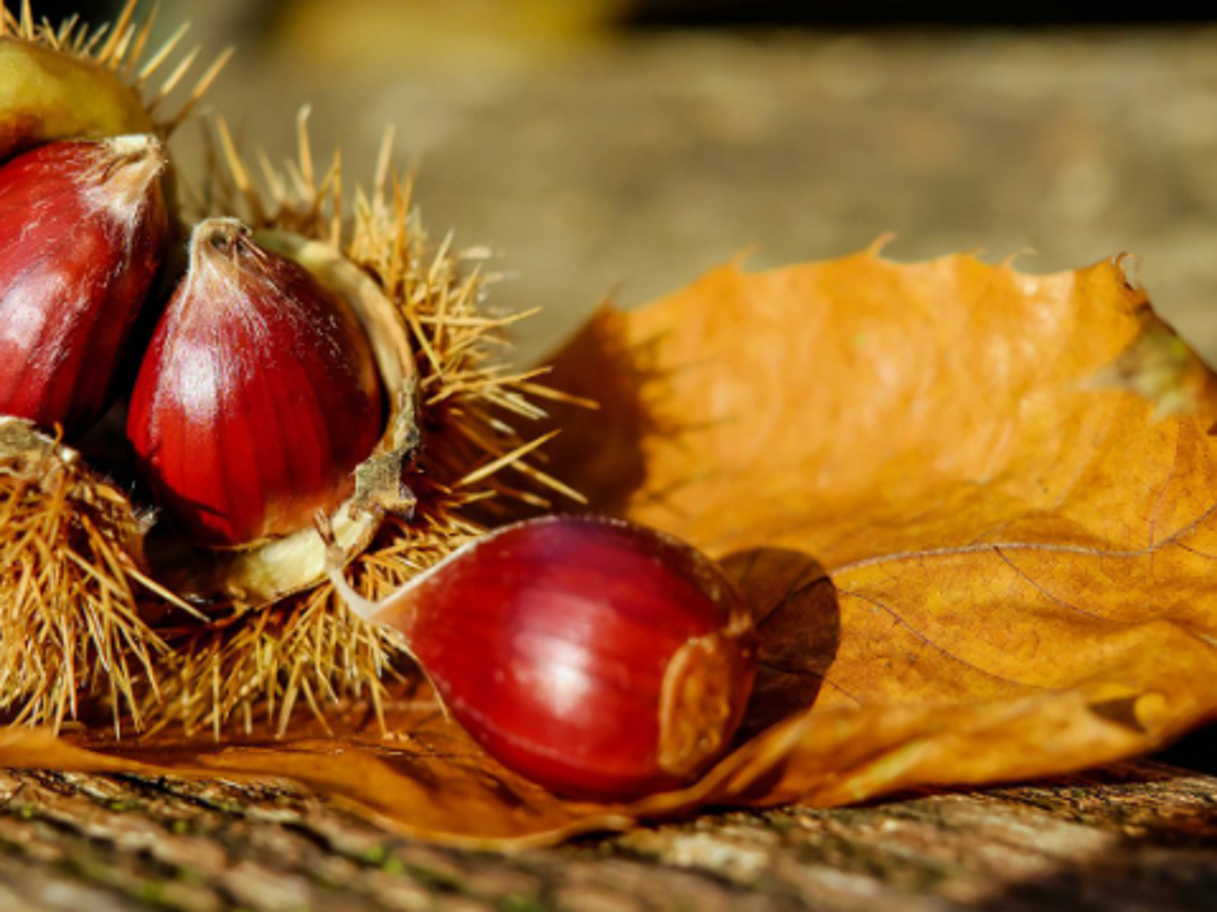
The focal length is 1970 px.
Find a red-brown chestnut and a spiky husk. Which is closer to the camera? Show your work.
Red-brown chestnut: at (580, 654), depth ≈ 15.2 cm
Spiky husk: at (440, 476), depth ≈ 18.6 cm
Depths: 15.2 < 18.6
Closer to the camera: red-brown chestnut
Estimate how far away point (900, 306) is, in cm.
19.3
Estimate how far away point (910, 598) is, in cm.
16.9
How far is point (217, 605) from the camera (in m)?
0.18
